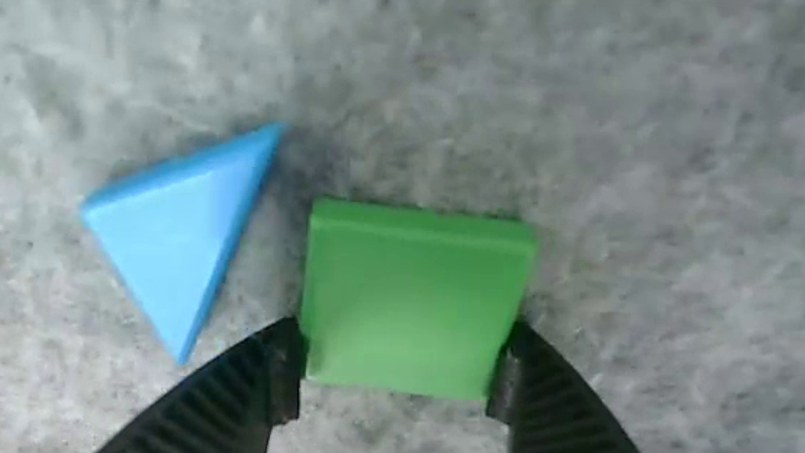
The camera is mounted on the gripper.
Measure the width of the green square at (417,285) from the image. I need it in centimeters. I'd put it at 3.5 cm.
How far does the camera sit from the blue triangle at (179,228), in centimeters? Around 10.2 cm.
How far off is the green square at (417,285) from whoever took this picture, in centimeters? It's 10.3 cm away.
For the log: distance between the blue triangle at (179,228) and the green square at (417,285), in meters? About 0.038 m.
